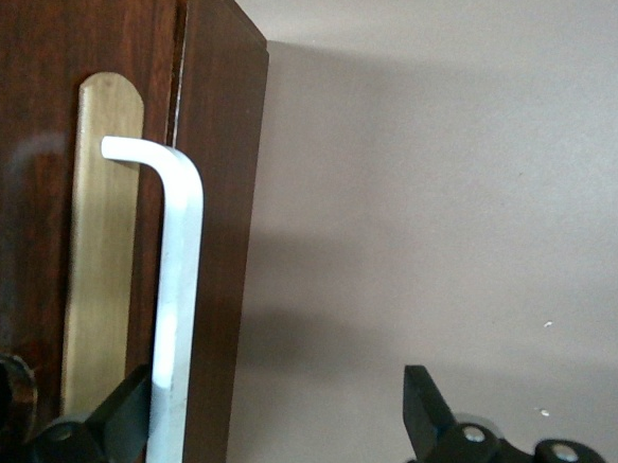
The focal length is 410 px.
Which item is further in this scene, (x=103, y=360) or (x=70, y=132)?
(x=103, y=360)

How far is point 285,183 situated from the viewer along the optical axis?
283 mm

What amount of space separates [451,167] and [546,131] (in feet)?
0.188

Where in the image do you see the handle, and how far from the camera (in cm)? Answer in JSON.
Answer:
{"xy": [179, 289], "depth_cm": 13.9}

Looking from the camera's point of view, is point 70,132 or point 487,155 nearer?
point 70,132

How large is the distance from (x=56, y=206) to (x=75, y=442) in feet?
0.226

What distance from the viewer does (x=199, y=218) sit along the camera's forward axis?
0.472 feet

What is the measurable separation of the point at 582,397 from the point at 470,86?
20.0cm

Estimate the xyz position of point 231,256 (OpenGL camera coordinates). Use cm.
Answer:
(-4.9, -1.6, -26.0)

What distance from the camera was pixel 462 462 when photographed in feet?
0.308

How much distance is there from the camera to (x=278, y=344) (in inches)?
11.41

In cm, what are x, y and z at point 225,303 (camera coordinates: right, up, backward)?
(-5.3, -4.5, -25.9)

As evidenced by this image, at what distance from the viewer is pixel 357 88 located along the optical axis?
0.268 metres

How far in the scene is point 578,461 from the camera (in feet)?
0.301

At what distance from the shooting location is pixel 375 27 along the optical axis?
263mm

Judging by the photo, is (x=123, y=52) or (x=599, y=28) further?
(x=599, y=28)

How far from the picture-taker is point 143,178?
0.161 metres

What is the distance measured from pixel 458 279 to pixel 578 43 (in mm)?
153
